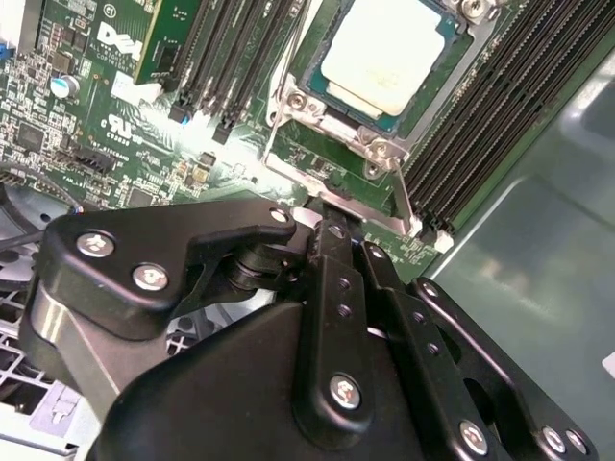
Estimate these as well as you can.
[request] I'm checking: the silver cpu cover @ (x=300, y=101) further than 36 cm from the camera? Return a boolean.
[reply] false
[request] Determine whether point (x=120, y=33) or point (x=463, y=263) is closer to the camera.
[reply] point (x=120, y=33)
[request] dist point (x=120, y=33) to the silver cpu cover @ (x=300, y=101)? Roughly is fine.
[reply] approximately 8 cm
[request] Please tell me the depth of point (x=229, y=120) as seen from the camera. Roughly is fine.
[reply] approximately 17 cm
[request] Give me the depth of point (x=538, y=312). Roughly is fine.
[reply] approximately 15 cm
